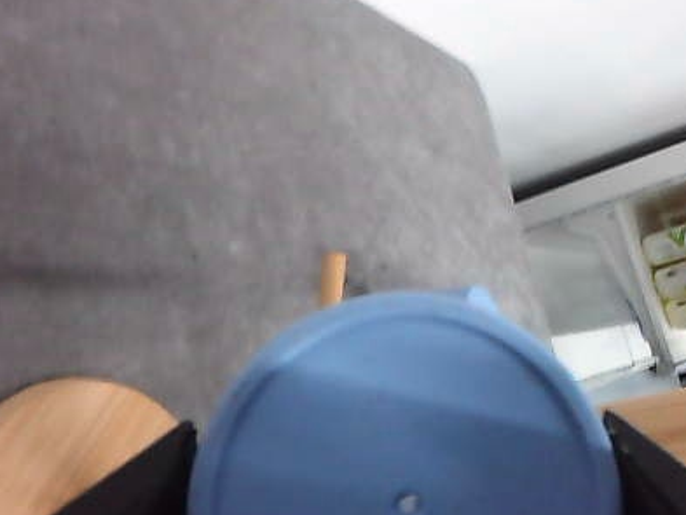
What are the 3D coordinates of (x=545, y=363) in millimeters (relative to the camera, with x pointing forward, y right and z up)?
(104, 27, -14)

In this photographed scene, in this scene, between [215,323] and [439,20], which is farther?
[439,20]

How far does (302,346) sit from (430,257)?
665 mm

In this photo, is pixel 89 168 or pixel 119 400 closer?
pixel 119 400

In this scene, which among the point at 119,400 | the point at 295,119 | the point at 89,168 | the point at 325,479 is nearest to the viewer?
the point at 325,479

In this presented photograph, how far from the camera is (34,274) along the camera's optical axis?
0.41 meters

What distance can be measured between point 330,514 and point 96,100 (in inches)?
16.50

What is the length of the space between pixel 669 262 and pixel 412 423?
163.9 centimetres

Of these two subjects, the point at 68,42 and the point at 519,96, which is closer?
the point at 68,42

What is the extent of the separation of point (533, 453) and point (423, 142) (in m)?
0.74

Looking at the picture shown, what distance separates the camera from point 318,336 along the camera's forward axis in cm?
10.4

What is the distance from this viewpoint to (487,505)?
0.10 m

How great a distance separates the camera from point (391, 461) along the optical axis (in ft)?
0.33

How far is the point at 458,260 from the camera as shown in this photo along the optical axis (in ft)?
2.67

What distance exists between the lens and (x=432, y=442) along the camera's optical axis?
101 mm

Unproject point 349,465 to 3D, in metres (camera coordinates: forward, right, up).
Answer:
(0.100, 0.001, -0.026)

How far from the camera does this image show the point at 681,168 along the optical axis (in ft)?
4.84

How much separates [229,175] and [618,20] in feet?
2.10

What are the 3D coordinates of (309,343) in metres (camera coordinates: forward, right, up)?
(0.104, -0.004, -0.011)

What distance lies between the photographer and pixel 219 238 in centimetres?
52.4

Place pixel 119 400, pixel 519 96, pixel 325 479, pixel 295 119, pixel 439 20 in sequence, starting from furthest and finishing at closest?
1. pixel 519 96
2. pixel 439 20
3. pixel 295 119
4. pixel 119 400
5. pixel 325 479

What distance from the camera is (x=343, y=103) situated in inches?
28.00
